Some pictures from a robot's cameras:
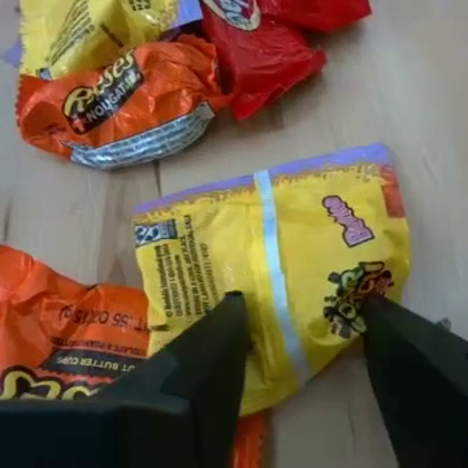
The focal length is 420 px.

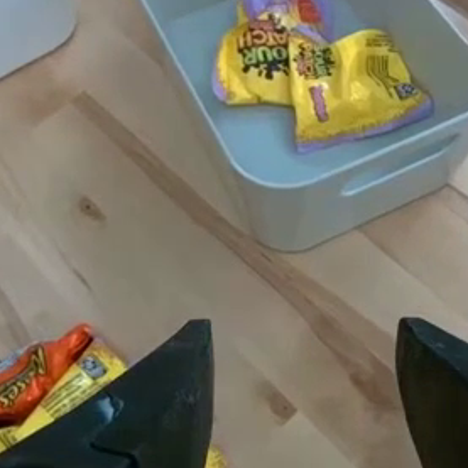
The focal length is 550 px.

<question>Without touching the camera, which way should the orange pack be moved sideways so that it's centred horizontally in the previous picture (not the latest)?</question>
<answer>Right</answer>
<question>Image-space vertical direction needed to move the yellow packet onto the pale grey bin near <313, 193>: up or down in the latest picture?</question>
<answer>Down</answer>
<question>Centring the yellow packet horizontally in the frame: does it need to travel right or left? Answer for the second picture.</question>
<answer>Left</answer>
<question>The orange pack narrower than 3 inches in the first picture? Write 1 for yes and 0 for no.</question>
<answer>1</answer>
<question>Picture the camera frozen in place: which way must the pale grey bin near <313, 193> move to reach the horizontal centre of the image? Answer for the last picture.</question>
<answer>Left</answer>
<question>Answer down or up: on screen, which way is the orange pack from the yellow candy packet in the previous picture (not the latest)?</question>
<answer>Up</answer>
